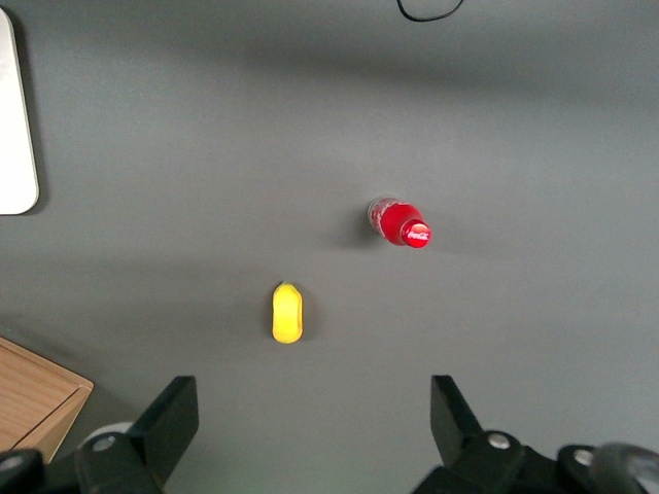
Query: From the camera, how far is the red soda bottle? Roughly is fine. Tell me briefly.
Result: I'd say 0.46m.
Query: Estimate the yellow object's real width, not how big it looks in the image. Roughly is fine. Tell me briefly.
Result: 0.04m
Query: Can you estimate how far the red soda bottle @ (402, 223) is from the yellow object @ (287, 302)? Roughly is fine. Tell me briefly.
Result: That's roughly 0.21m.
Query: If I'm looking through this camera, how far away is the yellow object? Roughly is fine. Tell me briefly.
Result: Around 0.57m.
